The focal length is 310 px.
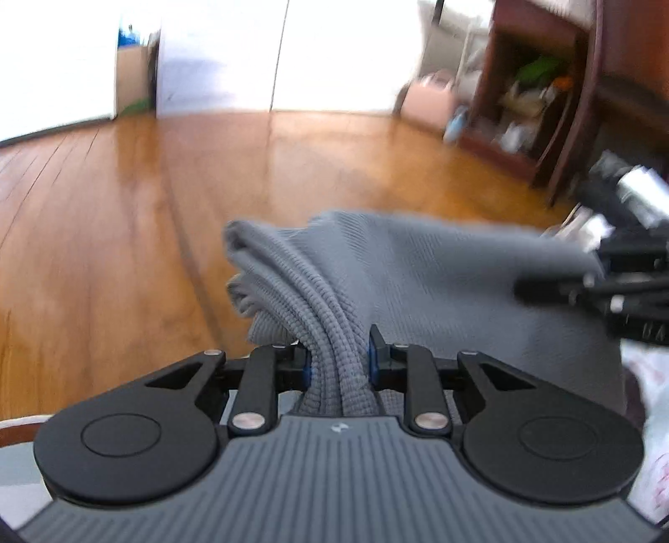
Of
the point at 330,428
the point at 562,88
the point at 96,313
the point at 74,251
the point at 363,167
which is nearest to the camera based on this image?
the point at 330,428

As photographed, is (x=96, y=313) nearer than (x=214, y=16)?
Yes

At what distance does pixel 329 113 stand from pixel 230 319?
3.386ft

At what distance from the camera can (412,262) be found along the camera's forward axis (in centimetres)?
18.3

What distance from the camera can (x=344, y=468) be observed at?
50 mm

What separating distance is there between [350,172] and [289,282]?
0.544 metres

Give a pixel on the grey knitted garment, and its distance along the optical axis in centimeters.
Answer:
(438, 284), 18.3 centimeters

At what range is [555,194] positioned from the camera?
0.793 meters

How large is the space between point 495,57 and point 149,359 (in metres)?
1.341

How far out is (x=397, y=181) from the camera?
2.123 ft

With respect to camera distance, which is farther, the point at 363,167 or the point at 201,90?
the point at 201,90

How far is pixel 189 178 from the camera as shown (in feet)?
1.633

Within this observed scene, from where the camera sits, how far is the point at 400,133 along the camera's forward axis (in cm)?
105.7

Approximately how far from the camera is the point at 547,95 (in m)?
0.885

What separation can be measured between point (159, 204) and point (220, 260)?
0.179 m

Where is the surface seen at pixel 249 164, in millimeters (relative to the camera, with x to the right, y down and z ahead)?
(-180, -199, 581)

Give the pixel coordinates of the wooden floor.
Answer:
[125, 209]

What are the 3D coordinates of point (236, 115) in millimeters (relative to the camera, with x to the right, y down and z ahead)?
(-336, -483, 892)

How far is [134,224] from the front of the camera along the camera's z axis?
364 millimetres
